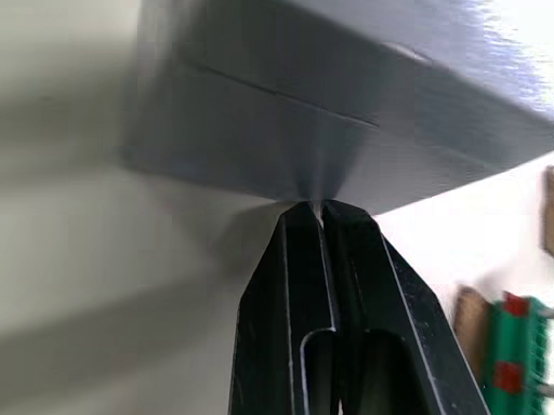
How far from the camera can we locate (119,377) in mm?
77

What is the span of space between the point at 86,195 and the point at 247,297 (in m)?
0.038

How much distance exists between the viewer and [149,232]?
86 millimetres

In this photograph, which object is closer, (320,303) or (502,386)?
(320,303)

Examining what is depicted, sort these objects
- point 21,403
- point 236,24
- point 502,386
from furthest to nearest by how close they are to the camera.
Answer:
1. point 502,386
2. point 21,403
3. point 236,24

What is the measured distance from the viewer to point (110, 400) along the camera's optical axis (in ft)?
0.250

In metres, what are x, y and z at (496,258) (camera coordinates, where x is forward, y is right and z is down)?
(0.140, 0.072, 0.017)

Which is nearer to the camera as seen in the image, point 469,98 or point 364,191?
point 469,98

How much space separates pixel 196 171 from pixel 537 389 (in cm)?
10.7

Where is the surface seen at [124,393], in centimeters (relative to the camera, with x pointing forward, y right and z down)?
(7.7, -2.7, 3.3)

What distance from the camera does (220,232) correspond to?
94 mm

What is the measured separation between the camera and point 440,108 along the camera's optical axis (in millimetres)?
61

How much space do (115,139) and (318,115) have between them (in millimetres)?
46

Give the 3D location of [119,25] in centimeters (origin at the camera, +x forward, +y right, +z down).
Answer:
(9.1, -3.4, -4.0)

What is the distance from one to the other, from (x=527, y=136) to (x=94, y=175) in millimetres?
77

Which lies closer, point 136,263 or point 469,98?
point 469,98

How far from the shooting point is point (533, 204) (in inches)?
6.43

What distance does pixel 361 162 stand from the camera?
78mm

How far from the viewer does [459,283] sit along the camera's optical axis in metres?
0.127

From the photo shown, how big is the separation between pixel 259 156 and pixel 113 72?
0.126 ft

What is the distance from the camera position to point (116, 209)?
8.4 cm

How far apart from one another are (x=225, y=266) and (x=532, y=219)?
0.418ft

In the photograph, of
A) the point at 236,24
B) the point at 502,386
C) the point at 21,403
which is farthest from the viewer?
the point at 502,386
